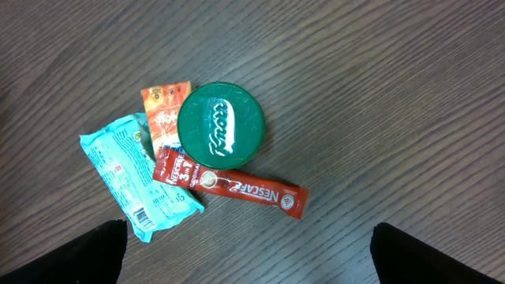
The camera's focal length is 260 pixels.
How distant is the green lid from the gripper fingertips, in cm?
11.0 centimetres
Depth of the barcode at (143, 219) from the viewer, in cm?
26.4 centimetres
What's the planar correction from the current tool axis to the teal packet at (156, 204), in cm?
Left: 9.6 centimetres / down: 9.6 centimetres
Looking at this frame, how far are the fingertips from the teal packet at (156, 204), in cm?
19.3 centimetres
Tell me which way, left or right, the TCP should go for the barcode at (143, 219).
Left
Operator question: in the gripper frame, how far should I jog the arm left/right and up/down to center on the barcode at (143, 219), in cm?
Left: 11.2 centimetres / down: 11.3 centimetres
